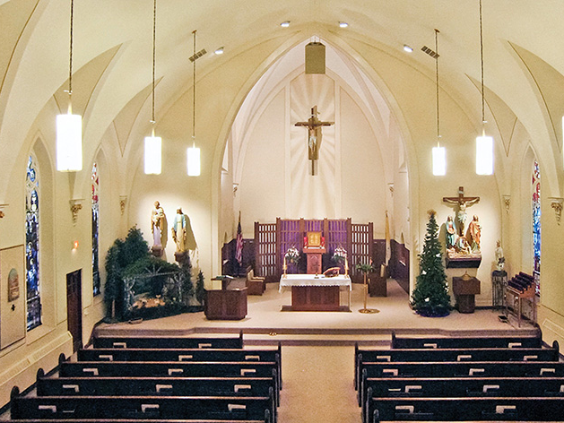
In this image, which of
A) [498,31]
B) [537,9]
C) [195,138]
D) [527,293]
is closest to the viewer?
[537,9]

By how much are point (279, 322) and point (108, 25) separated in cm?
765

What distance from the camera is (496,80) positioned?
11.8m

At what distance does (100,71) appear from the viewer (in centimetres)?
1090

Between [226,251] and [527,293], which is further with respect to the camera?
[226,251]

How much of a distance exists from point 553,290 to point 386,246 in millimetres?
7782

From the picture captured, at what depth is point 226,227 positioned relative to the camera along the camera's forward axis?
60.5 ft

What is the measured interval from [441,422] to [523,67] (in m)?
7.01

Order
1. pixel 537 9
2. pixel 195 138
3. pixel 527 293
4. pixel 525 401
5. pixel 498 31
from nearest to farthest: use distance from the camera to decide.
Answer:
1. pixel 525 401
2. pixel 537 9
3. pixel 498 31
4. pixel 527 293
5. pixel 195 138

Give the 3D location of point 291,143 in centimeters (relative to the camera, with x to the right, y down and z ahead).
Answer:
(35, -236, 2041)

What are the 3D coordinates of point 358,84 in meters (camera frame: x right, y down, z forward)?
(2.50, -4.16, 19.07)

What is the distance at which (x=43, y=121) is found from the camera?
35.7ft

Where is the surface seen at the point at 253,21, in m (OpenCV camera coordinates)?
(-0.63, -4.17, 12.92)

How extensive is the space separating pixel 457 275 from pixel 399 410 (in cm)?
866

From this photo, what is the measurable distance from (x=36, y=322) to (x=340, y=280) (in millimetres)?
7025

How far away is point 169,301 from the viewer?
47.8 ft

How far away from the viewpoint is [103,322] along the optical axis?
45.7 feet

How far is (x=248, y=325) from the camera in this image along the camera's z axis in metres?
13.5

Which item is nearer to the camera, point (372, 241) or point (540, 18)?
point (540, 18)

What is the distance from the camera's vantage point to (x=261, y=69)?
14920mm

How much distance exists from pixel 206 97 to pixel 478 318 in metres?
8.69

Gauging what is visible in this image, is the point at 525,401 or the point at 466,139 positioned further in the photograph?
the point at 466,139

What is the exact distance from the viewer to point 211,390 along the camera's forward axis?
25.0ft
